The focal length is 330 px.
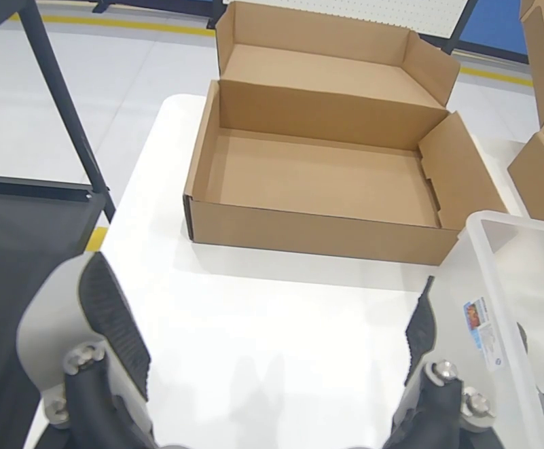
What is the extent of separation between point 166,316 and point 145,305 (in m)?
0.023

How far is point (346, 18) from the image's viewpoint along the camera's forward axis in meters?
0.564

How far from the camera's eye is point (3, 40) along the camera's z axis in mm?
1622

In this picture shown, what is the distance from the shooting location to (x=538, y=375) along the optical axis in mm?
301

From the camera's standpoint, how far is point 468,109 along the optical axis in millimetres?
1768

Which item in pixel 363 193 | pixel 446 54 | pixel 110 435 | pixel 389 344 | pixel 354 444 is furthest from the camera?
pixel 446 54

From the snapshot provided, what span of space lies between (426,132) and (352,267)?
25.2cm

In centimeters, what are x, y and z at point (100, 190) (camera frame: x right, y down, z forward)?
(-31.6, -6.4, 58.4)

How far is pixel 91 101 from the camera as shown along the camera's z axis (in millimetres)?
1379

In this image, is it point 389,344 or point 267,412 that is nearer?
point 267,412

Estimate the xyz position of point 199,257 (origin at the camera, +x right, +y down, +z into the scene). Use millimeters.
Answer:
(-73, 33, 323)

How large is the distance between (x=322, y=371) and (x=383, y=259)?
14.1 cm

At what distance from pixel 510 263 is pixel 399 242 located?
0.111 meters

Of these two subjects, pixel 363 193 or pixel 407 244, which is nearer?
pixel 407 244

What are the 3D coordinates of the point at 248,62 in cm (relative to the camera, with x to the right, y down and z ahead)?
(-3.5, -23.5, 49.8)

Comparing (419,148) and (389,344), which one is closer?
(389,344)

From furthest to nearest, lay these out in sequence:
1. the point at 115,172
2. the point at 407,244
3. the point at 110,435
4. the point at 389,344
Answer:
1. the point at 115,172
2. the point at 407,244
3. the point at 389,344
4. the point at 110,435

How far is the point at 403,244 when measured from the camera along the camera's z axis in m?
0.332

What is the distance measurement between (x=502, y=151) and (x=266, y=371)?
49.5cm

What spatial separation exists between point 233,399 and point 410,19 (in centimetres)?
215.5

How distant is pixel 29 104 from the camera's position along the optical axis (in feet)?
4.347

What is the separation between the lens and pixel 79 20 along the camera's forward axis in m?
1.794

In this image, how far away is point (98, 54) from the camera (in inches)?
63.05
